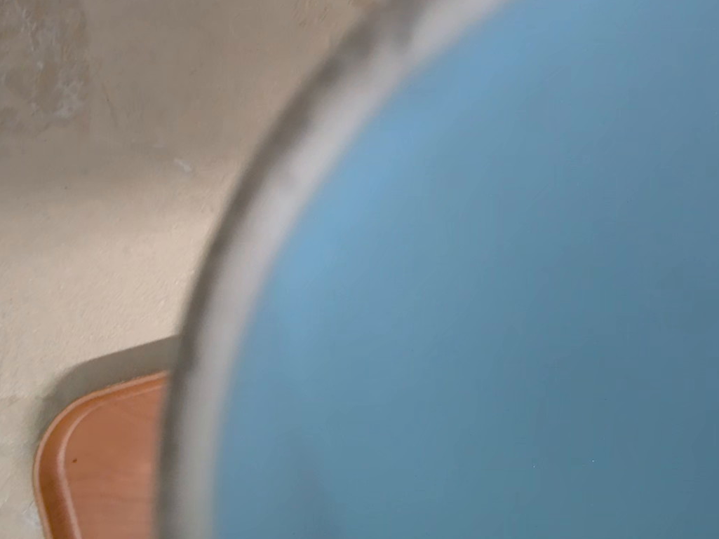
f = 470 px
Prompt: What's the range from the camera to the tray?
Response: 20.5 cm

